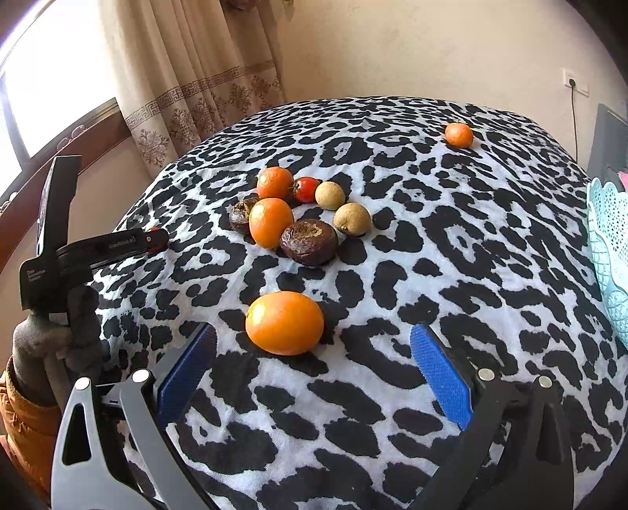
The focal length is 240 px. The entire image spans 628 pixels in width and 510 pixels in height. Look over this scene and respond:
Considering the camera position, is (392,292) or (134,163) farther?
(134,163)

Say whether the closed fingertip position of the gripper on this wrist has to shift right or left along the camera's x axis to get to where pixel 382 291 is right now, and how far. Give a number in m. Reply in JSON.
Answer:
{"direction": "right", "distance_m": 0.046}

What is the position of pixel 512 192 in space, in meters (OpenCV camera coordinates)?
(0.213, -0.068, 0.182)

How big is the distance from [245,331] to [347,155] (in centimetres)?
23.2

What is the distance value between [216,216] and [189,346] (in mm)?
197

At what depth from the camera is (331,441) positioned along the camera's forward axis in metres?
0.096

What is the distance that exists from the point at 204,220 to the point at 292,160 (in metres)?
0.136

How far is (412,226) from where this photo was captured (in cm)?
18.6

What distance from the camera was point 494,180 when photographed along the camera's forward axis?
0.200 m

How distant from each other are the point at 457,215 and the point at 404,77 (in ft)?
3.405

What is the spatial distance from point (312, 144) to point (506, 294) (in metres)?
0.292

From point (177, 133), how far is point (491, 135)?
830 mm

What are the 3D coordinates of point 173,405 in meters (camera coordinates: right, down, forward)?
(-0.048, 0.051, 0.062)

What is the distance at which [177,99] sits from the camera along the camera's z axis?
0.537m

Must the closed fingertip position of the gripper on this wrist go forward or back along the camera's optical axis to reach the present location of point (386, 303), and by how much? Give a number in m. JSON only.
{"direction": "forward", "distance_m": 0.019}

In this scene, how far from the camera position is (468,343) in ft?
0.380

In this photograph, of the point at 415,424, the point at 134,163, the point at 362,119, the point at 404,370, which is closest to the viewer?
the point at 415,424

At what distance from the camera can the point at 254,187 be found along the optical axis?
0.905 ft

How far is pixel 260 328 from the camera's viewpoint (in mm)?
122

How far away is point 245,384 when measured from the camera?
0.126 m

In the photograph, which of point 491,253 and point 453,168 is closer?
point 491,253

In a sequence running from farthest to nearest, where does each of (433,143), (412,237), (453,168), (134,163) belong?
(134,163), (433,143), (453,168), (412,237)

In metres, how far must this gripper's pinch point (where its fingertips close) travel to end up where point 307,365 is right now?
0.026

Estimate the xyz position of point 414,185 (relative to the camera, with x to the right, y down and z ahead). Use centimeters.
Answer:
(10.3, -7.2, 21.9)

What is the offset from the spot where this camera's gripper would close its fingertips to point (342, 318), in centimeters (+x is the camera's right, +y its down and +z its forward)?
(1.9, 0.2, 2.1)

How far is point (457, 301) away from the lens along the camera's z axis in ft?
0.444

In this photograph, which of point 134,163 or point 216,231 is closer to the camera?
point 216,231
